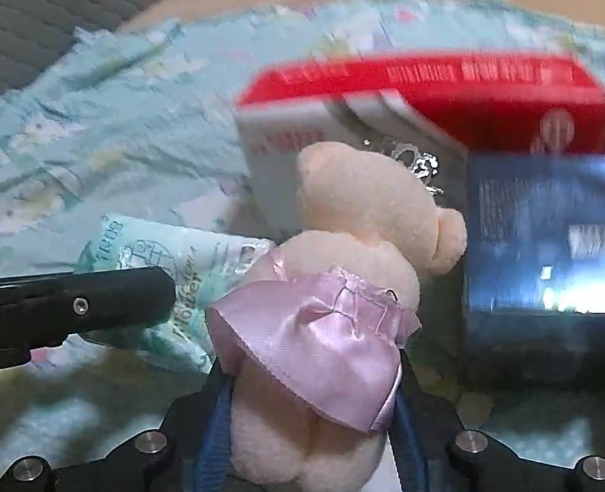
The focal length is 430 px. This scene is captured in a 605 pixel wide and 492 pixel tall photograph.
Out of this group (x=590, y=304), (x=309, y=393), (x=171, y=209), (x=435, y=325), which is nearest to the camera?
(x=309, y=393)

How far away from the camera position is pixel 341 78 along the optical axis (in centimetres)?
19.3

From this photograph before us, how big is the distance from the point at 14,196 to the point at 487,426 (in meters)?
0.422

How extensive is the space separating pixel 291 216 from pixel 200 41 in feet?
1.408

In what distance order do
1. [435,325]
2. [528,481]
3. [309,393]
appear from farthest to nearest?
[435,325] → [309,393] → [528,481]

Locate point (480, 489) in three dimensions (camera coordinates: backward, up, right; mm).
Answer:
(-61, -42, 31)

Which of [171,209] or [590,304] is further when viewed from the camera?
[171,209]

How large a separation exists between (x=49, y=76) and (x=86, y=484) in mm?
683

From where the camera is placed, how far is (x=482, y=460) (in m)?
0.068

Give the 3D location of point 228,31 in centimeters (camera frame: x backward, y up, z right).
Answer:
(-53.4, 29.7, -10.4)

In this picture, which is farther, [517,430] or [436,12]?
[436,12]

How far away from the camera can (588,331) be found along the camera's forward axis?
0.115m

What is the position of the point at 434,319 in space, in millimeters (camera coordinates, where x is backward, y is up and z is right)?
(-190, -34, 61)

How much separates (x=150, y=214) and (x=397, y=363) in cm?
23.0

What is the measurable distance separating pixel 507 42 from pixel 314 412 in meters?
0.435

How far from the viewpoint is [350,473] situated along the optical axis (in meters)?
0.091

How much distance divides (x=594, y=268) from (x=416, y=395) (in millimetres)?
78

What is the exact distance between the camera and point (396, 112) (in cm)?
17.1

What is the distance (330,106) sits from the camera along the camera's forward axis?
179 mm

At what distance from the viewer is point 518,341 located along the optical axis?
13.0cm

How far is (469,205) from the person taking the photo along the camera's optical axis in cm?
14.5

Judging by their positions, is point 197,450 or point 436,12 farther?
point 436,12

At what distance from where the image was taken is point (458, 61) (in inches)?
7.21
